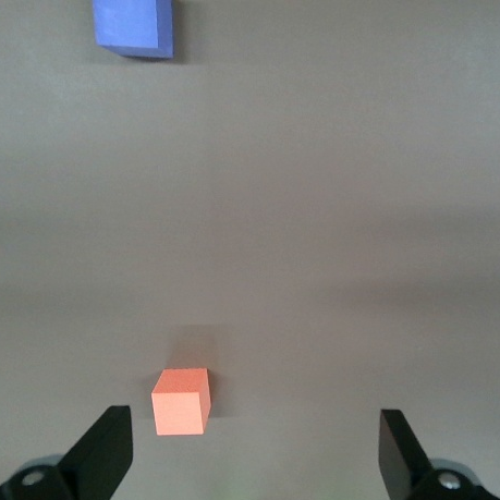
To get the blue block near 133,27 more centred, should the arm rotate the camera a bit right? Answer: No.
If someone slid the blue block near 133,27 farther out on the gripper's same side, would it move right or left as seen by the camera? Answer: Left.
